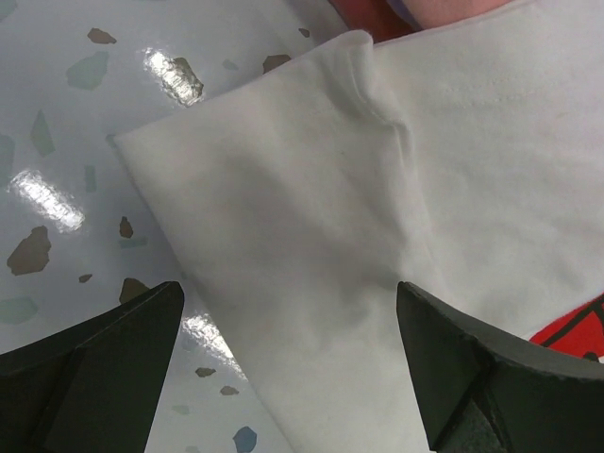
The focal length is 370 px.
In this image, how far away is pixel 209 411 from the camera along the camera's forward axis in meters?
0.176

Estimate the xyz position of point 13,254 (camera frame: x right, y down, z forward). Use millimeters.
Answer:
(-111, 9, 137)

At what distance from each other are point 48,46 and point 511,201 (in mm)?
177

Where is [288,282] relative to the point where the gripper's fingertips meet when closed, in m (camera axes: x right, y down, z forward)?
(-0.001, 0.001, 0.026)

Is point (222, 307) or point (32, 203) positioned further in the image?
point (222, 307)

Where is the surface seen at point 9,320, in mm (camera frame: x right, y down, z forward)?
(-116, 35, 141)

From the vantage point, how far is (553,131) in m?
0.120

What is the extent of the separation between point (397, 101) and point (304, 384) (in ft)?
0.475

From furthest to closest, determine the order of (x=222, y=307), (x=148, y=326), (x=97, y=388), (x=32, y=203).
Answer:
(x=222, y=307) → (x=32, y=203) → (x=148, y=326) → (x=97, y=388)

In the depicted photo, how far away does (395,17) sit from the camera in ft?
0.446

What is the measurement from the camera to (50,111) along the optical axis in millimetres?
132

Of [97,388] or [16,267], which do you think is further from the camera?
[16,267]

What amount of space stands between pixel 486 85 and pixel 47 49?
0.486 feet

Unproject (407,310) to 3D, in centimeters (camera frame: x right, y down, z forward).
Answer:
(3.6, 2.9, 13.3)

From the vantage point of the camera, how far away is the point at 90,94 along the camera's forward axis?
134mm

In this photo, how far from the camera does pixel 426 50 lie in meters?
0.110

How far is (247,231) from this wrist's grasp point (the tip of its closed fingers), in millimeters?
34

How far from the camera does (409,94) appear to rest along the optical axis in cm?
11.8

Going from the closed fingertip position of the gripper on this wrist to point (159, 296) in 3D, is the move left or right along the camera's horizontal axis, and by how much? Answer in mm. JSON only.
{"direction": "left", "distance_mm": 43}

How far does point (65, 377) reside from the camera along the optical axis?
0.076m

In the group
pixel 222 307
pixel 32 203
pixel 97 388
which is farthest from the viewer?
pixel 222 307

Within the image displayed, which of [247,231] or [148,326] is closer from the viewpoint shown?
[148,326]

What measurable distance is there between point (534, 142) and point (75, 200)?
0.549 ft

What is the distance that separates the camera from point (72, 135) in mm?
135

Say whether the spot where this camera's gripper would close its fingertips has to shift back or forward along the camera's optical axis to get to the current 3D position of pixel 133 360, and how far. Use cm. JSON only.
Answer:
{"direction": "back", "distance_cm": 4.3}

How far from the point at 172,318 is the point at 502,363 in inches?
4.35
